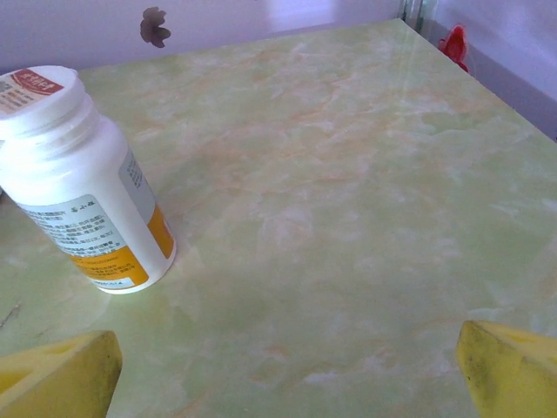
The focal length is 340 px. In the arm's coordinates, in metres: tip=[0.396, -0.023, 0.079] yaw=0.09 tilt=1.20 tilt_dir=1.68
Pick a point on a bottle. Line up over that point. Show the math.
Bottle: pixel (78, 192)
Where the gripper would land: (297, 408)
Offset right in the picture ≈ -0.077 m
Offset up in the picture ≈ 0.055 m
Picture right, in the arm's axes = (cos(yaw), sin(yaw)) = (cos(0.09), sin(0.09)) = (0.996, 0.090)
Picture up, in the arm's axes = (-sin(yaw), cos(yaw)) = (-0.090, 0.996)
Move = offset right × picture right + offset up × picture up = -0.077 × (0.996, 0.090) + 0.055 × (-0.090, 0.996) = (-0.082, 0.048) m
Goal = tip + move = (0.396, -0.023) + (-0.082, 0.048) = (0.314, 0.025) m
Distance to move = √((-0.082)² + 0.048²) = 0.095 m
Already lined up (within 0.02 m)? 0.095 ≥ 0.02, so no
